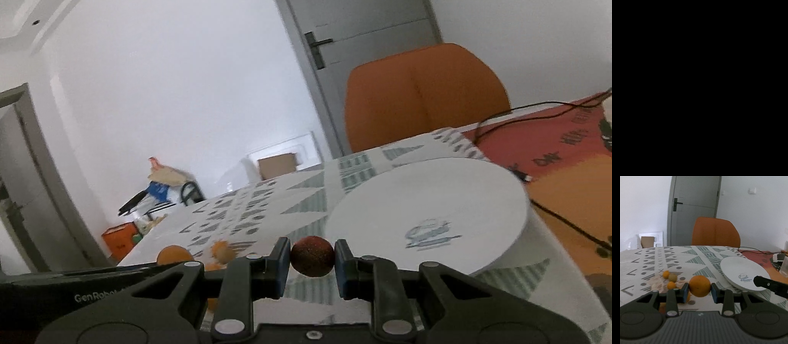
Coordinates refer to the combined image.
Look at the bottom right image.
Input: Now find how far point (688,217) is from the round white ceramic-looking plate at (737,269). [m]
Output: Approximately 1.460 meters.
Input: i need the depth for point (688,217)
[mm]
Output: Approximately 1538 millimeters.
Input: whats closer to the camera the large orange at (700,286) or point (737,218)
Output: The large orange at (700,286).
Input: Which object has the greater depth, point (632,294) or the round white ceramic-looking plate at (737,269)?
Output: The round white ceramic-looking plate at (737,269).
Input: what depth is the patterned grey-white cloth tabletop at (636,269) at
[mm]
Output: Approximately 286 millimeters.
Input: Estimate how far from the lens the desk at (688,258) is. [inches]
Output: Approximately 15.8 inches.
